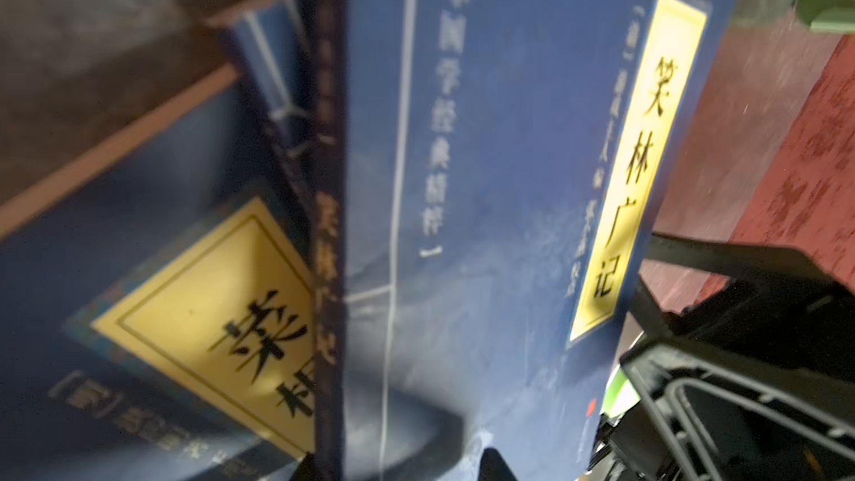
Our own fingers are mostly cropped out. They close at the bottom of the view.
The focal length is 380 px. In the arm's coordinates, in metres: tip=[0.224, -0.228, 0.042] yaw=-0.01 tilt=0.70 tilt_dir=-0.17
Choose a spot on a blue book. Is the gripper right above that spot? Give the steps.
Blue book: at (514, 49)
Going straight down, the gripper lands at: (402, 469)
Gap right in the image ≈ 0.024 m
Gap up in the image ≈ 0.087 m
Image right, in the arm's axes = (cos(yaw), sin(yaw)) = (cos(-0.01), sin(-0.01)) = (1.000, -0.010)
Image up, in the arm's axes = (-sin(yaw), cos(yaw)) = (0.010, 1.000)
Move = gap right * image right + gap up * image up = 0.024 * (1.000, -0.010) + 0.087 * (0.010, 1.000) = (0.025, 0.087) m
Goal = tip + move = (0.224, -0.228) + (0.025, 0.087) = (0.249, -0.141) m
Distance to move = sqrt(0.025^2 + 0.087^2) = 0.091 m
Lined up (within 0.02 m)? 0.091 >= 0.02, so no
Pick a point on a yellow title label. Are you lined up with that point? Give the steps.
Yellow title label: at (680, 21)
Going straight down, the gripper lands at: (402, 469)
Gap right in the image ≈ 0.089 m
Gap up in the image ≈ 0.088 m
Image right, in the arm's axes = (cos(yaw), sin(yaw)) = (cos(-0.01), sin(-0.01)) = (1.000, -0.010)
Image up, in the arm's axes = (-sin(yaw), cos(yaw)) = (0.010, 1.000)
Move = gap right * image right + gap up * image up = 0.089 * (1.000, -0.010) + 0.088 * (0.010, 1.000) = (0.090, 0.087) m
Goal = tip + move = (0.224, -0.228) + (0.090, 0.087) = (0.314, -0.141) m
Distance to move = sqrt(0.090^2 + 0.087^2) = 0.125 m
Lined up (within 0.02 m)? 0.125 >= 0.02, so no
